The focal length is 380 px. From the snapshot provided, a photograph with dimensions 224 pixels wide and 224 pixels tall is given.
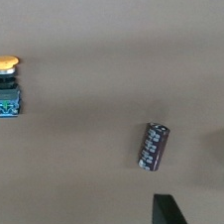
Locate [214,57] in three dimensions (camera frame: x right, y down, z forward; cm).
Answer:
(14.0, -7.6, 54.1)

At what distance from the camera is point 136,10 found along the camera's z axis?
0.509 m

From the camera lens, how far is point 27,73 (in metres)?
0.522

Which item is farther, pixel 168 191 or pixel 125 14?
pixel 168 191

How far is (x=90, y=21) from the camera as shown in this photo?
508 mm

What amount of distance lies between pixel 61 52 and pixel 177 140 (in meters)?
0.209

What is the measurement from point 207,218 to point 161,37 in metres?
0.288

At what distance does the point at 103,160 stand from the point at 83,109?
82 mm

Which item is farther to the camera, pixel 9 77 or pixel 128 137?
pixel 128 137

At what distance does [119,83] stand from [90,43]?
0.070 m

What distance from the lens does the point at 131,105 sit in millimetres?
552

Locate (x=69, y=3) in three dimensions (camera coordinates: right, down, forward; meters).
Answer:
(-0.056, -0.145, 0.497)

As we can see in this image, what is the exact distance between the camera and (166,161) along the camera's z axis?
584 mm

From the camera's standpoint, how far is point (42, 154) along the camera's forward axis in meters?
0.561

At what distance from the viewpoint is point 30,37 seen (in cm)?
50.6

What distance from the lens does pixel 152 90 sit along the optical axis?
0.548m

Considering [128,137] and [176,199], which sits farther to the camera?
[176,199]

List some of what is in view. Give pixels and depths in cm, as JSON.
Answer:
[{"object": "small dark cylinder", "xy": [155, 147], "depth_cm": 54.5}, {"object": "orange-yellow-capped button", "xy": [4, 86], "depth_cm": 50.0}]
